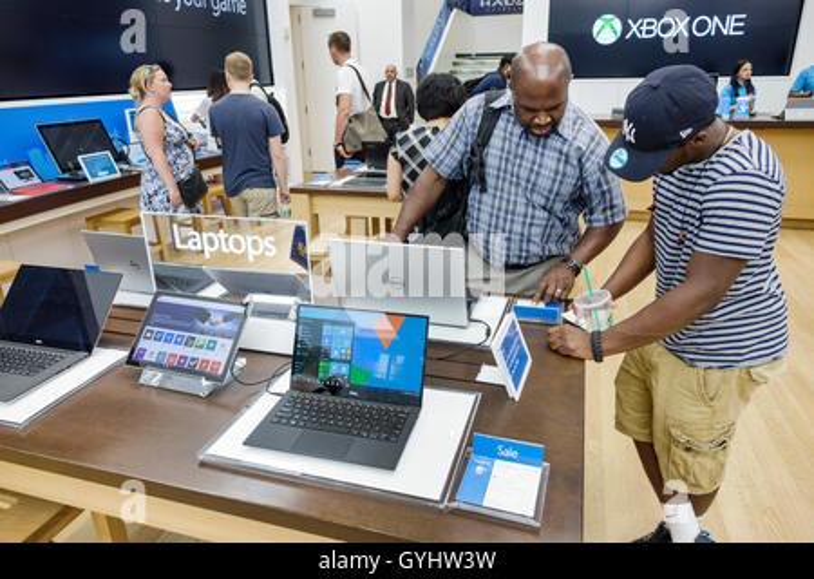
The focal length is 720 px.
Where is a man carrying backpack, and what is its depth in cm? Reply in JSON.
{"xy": [527, 180], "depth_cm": 207.8}
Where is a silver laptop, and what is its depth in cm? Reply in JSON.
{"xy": [402, 279], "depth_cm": 172.3}
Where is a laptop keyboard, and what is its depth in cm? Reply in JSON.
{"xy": [340, 417], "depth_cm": 149.7}
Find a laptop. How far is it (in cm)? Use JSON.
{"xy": [350, 388], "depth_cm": 154.6}
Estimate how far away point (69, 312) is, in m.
1.82
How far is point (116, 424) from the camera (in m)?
1.54
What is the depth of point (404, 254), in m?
1.68
